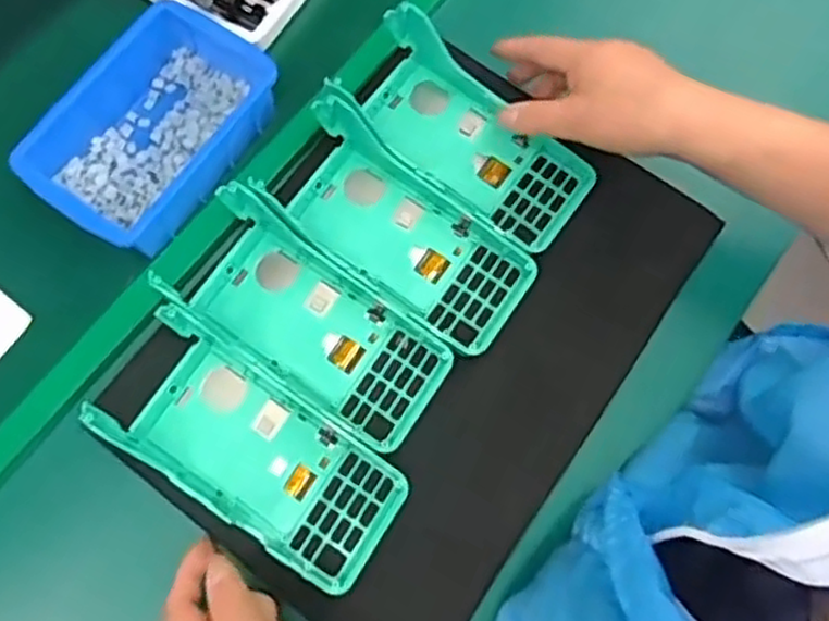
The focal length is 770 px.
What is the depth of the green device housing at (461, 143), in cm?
49.6
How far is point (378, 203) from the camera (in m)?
0.447
